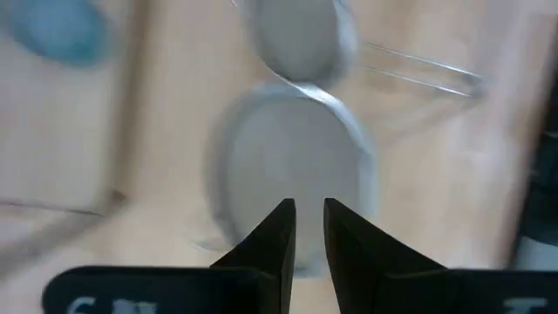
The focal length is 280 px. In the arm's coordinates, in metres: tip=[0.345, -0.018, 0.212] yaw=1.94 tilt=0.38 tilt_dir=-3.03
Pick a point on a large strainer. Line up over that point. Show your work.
Large strainer: at (292, 170)
Going straight down, the gripper lands at: (273, 180)
Offset right in the picture ≈ 0.020 m
Offset up in the picture ≈ 0.012 m
Picture right, in the arm's axes = (cos(yaw), sin(yaw)) = (cos(1.94), sin(1.94)) = (-0.361, 0.933)
Picture up, in the arm's axes = (-sin(yaw), cos(yaw)) = (-0.933, -0.361)
Move = offset right × picture right + offset up × picture up = 0.020 × (-0.361, 0.933) + 0.012 × (-0.933, -0.361) = (-0.018, 0.014) m
Target = tip + move = (0.345, -0.018) + (-0.018, 0.014) = (0.327, -0.004) m
Distance to move = √((-0.018)² + 0.014²) = 0.023 m
Lined up already (within 0.02 m)? 0.023 ≥ 0.02, so no
